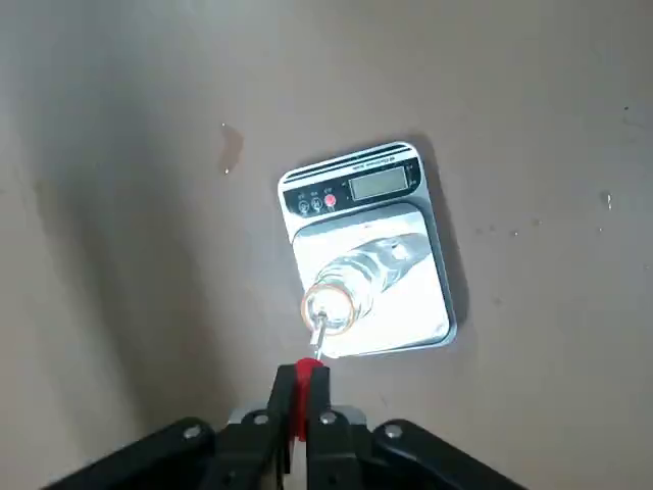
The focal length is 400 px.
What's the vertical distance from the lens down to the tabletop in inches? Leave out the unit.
16.0
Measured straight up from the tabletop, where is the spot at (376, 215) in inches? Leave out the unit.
1.1
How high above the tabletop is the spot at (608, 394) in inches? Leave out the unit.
0.0
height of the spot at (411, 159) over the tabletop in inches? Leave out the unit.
0.8
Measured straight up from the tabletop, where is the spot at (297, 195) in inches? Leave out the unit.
0.8
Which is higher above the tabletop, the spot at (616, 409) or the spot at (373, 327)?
spot at (373, 327)
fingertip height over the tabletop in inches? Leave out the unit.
10.7
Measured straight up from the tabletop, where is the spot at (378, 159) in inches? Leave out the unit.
0.7
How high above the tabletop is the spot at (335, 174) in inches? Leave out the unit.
0.7
